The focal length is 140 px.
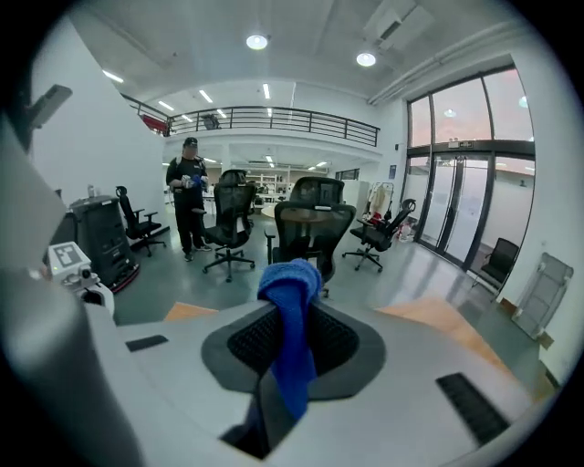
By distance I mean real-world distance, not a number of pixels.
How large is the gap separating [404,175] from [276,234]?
481.6 cm

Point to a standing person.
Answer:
(188,196)

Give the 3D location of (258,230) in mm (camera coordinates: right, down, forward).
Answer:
(-809, 24, 3202)

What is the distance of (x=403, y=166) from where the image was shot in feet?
11.406

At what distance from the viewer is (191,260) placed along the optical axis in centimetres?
177.1

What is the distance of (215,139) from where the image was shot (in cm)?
379.4

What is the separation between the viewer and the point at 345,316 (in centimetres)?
6.8

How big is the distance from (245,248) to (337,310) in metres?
2.387

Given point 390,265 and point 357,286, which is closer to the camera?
point 357,286

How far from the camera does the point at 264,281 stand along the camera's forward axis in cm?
10.3

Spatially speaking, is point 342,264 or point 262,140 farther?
point 262,140

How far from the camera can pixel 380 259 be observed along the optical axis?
7.355 feet

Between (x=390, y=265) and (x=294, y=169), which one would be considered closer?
(x=390, y=265)

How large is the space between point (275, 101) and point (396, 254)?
234.28 inches

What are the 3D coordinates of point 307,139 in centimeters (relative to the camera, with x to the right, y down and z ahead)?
(49.4, -296.3, 404.2)

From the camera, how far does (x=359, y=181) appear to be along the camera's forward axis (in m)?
4.731

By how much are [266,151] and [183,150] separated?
405.0cm

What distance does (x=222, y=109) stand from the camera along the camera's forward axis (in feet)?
11.799
